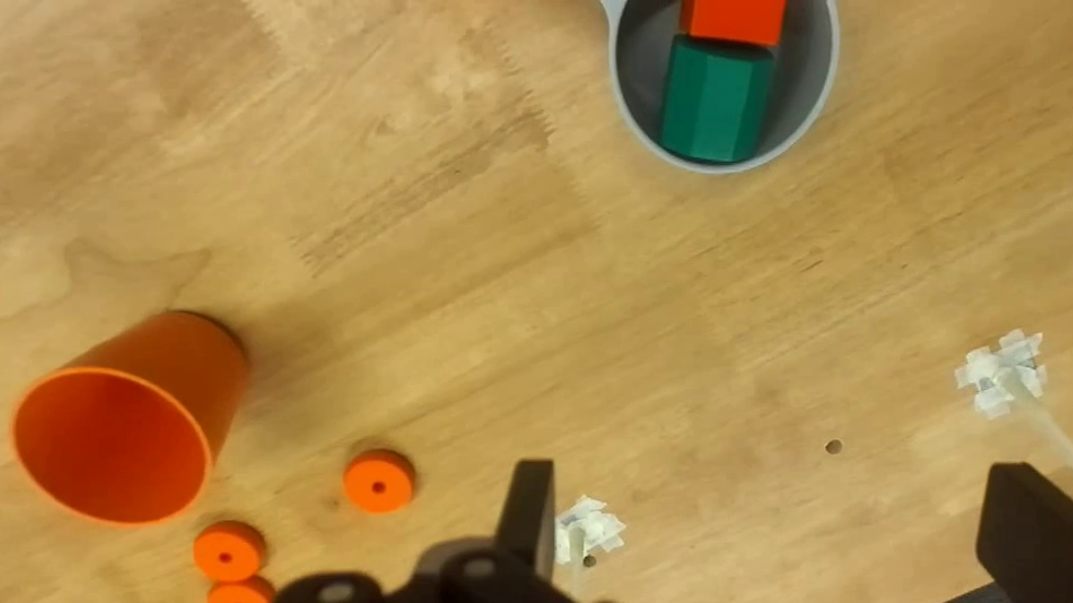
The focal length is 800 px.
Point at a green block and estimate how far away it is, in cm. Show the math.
Location: (718, 72)
Opposite edges: (664, 93), (765, 109)
Span in the image = √((765 − 664)² + (109 − 93)²) = 102 px
Real span ≈ 3.9 cm
Depth = focal length × real span / span in the image = 800 × 3.9 / 102 = 30.6 cm
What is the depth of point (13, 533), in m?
0.45
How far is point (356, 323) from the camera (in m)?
0.40
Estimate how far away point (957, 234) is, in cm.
39.9
